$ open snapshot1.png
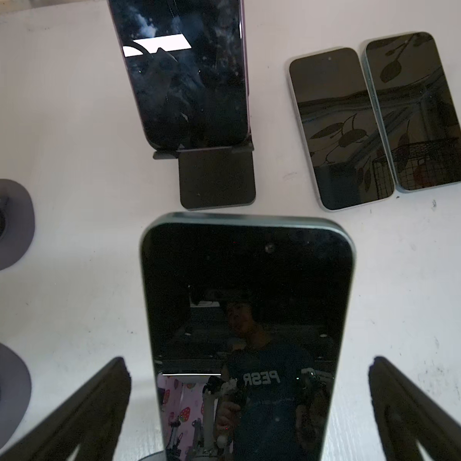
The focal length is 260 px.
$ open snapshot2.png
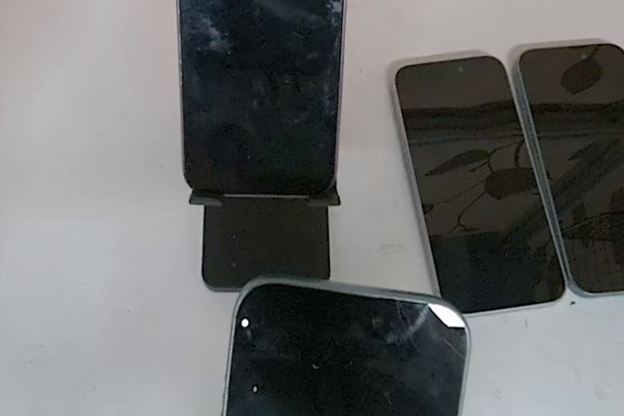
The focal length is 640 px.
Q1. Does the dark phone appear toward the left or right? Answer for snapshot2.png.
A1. right

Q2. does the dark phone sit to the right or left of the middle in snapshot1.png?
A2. right

